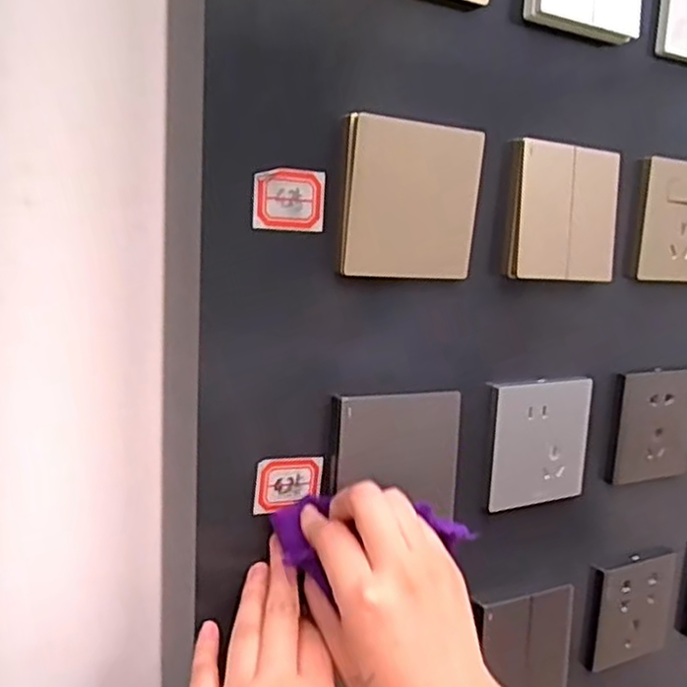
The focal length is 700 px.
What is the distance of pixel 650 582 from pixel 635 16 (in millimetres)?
423

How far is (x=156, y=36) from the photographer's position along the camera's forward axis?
1.280 ft

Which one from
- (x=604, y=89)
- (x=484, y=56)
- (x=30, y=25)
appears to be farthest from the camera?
(x=604, y=89)

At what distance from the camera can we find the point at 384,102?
381 millimetres

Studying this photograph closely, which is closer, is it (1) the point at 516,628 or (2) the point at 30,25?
(2) the point at 30,25

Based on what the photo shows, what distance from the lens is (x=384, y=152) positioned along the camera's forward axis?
37.3 cm

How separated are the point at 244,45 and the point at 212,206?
0.08 m

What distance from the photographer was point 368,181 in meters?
0.37

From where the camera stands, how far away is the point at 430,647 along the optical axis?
0.33m

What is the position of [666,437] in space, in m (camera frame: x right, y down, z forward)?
(0.250, 0.073, 0.541)

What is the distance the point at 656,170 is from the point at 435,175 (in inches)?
7.48

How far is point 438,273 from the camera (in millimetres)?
407

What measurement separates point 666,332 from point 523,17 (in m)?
0.26

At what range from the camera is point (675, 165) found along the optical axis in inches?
19.14

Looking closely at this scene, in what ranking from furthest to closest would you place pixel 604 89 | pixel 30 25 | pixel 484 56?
pixel 604 89
pixel 484 56
pixel 30 25

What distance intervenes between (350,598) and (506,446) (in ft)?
0.57

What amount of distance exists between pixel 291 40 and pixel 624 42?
0.773ft

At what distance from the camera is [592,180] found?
0.45 metres

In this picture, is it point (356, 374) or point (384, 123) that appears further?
point (356, 374)

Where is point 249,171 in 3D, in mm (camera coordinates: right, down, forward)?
(-48, -87, 354)

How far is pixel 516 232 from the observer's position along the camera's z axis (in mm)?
431

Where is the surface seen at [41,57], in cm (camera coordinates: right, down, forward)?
(-15.8, -15.0, 36.6)

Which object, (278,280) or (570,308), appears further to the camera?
(570,308)
